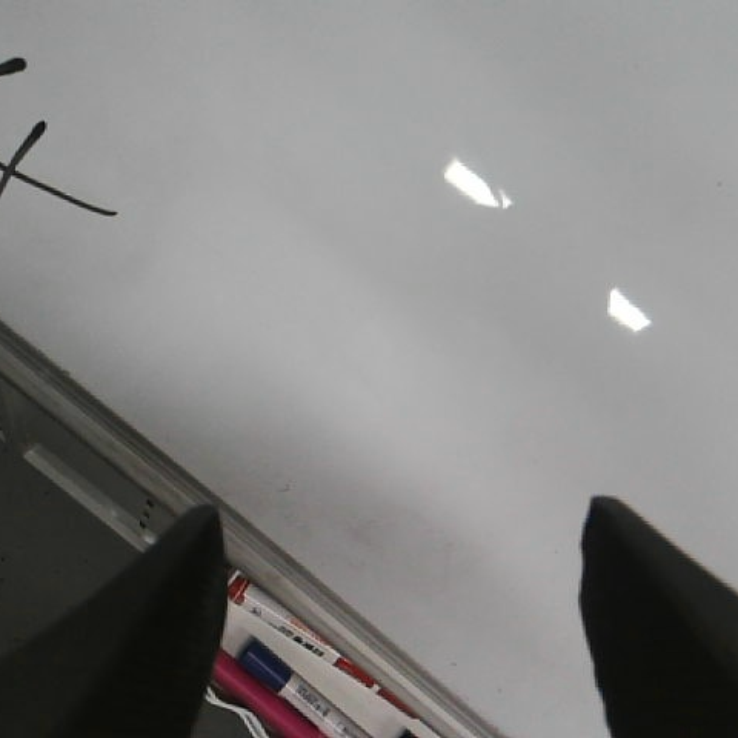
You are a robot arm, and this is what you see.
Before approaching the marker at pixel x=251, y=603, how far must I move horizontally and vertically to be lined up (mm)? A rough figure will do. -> 97 millimetres left, then 239 millimetres down
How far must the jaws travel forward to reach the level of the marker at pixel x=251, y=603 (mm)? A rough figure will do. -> roughly 287 millimetres
